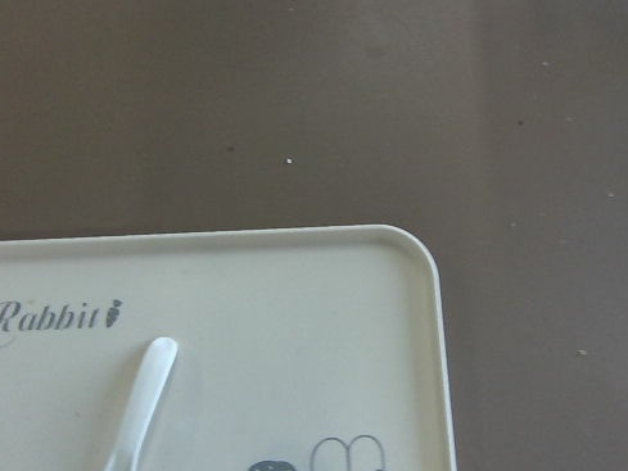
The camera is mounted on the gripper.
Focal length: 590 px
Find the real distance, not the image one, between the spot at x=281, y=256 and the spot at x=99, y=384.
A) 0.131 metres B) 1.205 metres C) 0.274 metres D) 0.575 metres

A) 0.131 metres

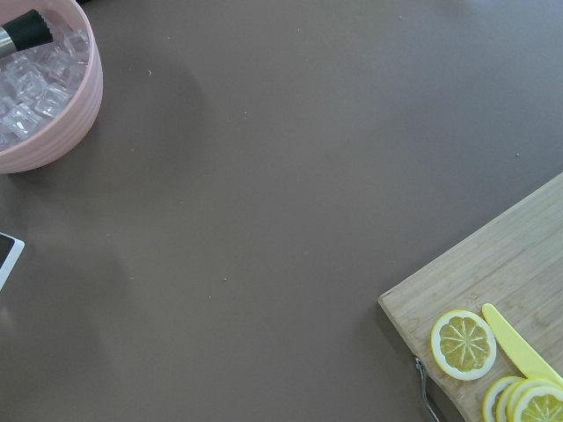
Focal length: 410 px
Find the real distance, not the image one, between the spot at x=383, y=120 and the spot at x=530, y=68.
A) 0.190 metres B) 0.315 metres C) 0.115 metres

A) 0.190 metres

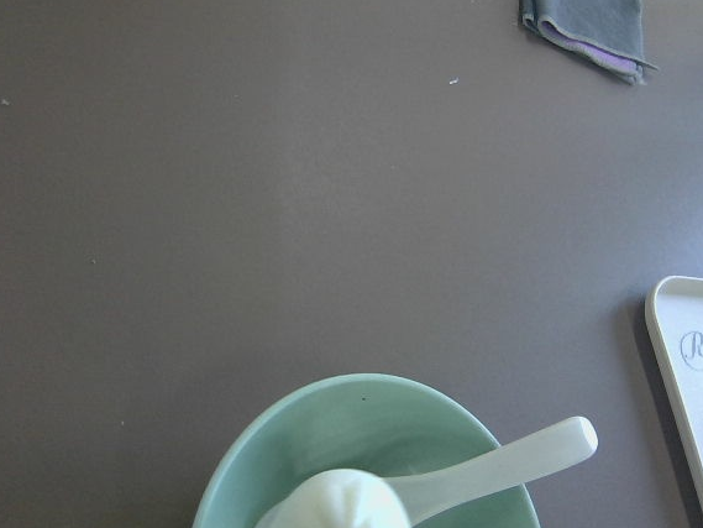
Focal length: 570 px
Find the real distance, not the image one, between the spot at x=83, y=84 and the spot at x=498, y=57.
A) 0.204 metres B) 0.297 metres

B) 0.297 metres

